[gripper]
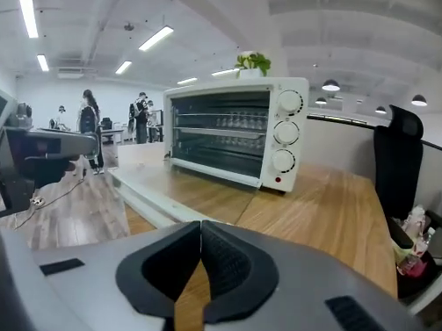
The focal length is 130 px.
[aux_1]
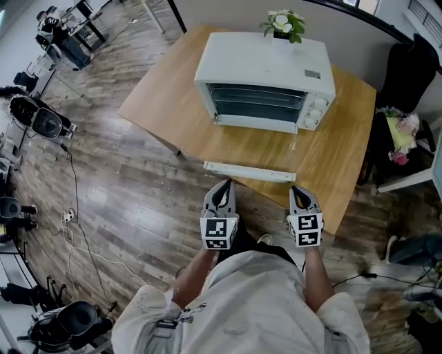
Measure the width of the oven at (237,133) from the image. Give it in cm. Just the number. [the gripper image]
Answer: 26.1
